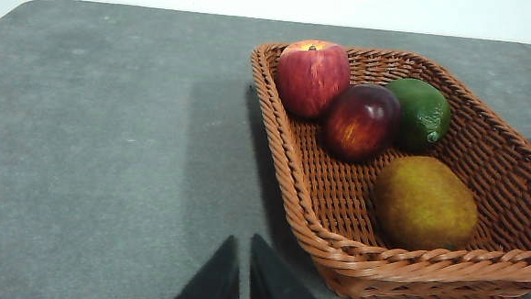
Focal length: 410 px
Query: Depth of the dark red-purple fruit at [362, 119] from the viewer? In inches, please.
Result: 12.7 in.
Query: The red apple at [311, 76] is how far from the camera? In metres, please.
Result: 0.364 m.
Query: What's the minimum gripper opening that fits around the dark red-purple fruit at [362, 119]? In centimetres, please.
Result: 6.7 cm.
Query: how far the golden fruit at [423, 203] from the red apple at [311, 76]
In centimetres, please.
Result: 15.6 cm.
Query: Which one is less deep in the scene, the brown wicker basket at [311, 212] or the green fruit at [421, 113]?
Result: The brown wicker basket.
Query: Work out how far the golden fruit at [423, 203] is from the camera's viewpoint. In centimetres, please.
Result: 25.1 cm.
